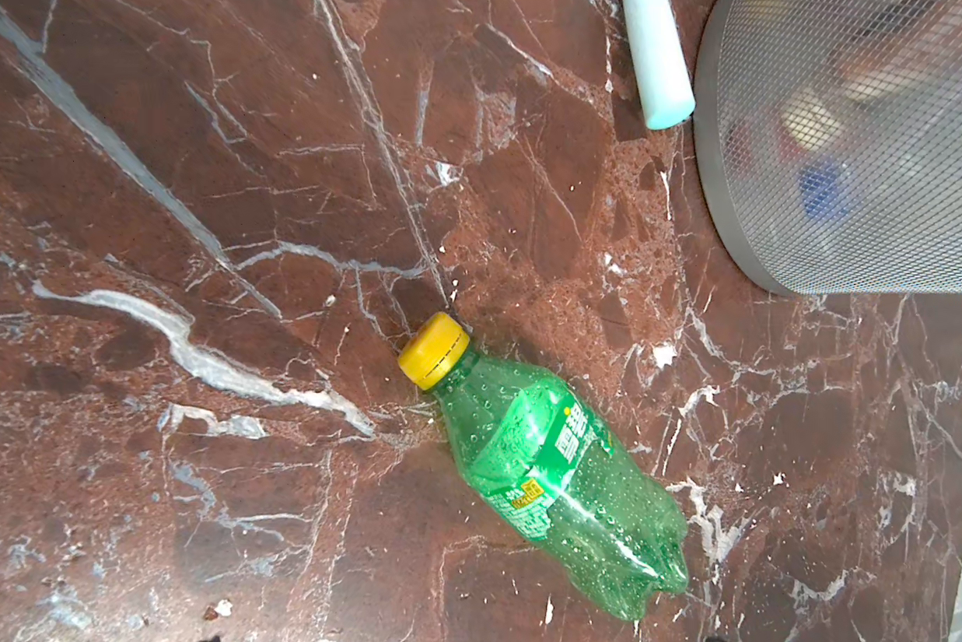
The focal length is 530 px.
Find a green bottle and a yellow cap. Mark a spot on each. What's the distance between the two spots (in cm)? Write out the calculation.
Green bottle: at (536, 451), depth ≈ 21.2 cm
Yellow cap: at (433, 351), depth ≈ 21.3 cm
Offset in the image plane ≈ 5.6 cm
Depth offset = 21.3 - 21.2 = 0.1 cm
Distance = √(offset in the image plane² + depth offset²) = √(5.6² + 0.1²) = 5.6 cm
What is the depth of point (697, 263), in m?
0.34
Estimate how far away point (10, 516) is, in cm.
16.9
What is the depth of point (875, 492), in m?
0.47
